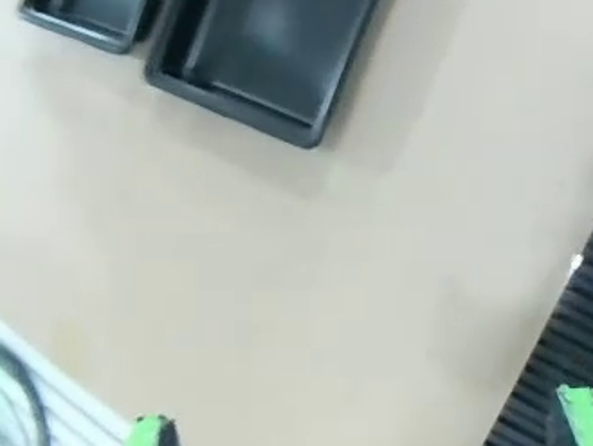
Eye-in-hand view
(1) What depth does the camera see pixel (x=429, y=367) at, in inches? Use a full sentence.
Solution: Pixel (x=429, y=367) is at a depth of 14.3 in.
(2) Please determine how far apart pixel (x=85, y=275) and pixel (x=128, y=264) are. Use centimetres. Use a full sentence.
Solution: Pixel (x=85, y=275) and pixel (x=128, y=264) sit about 4.6 cm from each other.
